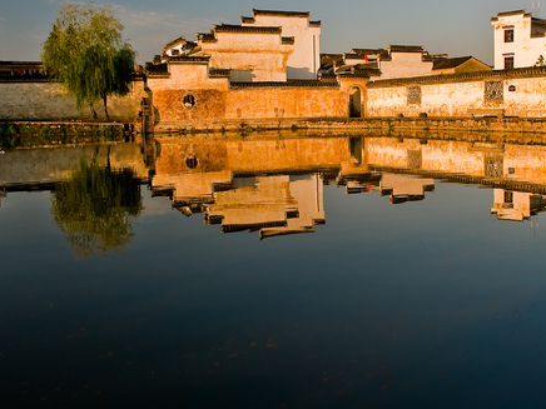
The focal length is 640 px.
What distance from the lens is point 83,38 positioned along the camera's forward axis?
30.8 metres

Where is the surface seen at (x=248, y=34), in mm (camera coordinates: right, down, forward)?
(-1286, -9421, 35843)

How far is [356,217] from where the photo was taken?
359 inches

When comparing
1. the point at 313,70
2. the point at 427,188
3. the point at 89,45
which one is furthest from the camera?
the point at 313,70

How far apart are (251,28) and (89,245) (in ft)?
98.2

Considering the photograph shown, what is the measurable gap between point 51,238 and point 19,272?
1.64m

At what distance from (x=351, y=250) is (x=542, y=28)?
39.5 metres

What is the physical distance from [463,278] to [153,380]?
10.0 ft

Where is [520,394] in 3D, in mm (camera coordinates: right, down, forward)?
(1349, 1040, 3400)

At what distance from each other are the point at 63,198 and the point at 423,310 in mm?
8006

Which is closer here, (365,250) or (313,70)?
(365,250)

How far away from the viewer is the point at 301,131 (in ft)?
102

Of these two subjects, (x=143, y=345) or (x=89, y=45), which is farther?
(x=89, y=45)

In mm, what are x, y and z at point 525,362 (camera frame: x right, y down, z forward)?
(1545, 968, 3812)

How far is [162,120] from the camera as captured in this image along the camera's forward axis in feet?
103

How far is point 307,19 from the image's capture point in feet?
127

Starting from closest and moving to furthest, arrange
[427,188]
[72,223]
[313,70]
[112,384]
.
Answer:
[112,384], [72,223], [427,188], [313,70]

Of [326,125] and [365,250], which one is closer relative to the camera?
[365,250]

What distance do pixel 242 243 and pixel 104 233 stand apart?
189 centimetres

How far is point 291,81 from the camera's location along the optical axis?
33.0 meters

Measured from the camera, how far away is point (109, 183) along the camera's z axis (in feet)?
43.2

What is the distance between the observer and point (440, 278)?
570cm

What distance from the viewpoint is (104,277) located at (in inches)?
241
